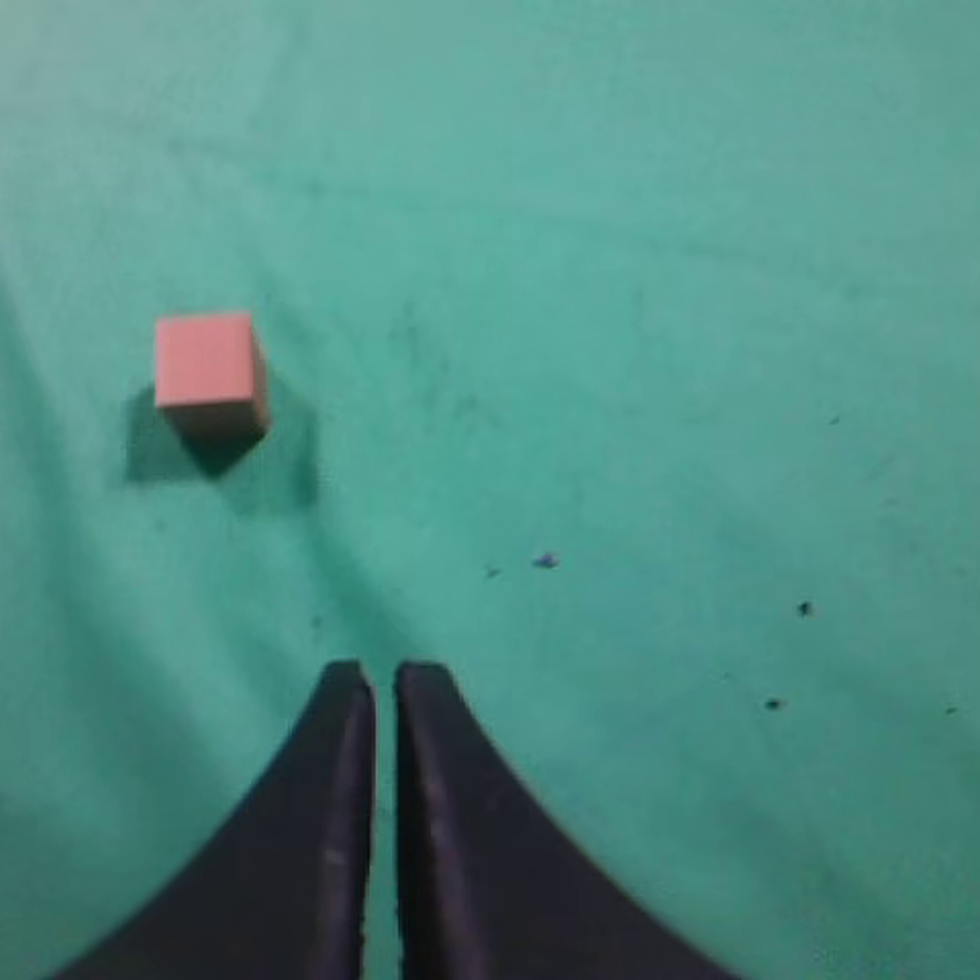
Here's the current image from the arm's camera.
<question>The cube at pixel (211, 382): how wide? (Unit: millimeters)</question>
<answer>34 mm</answer>
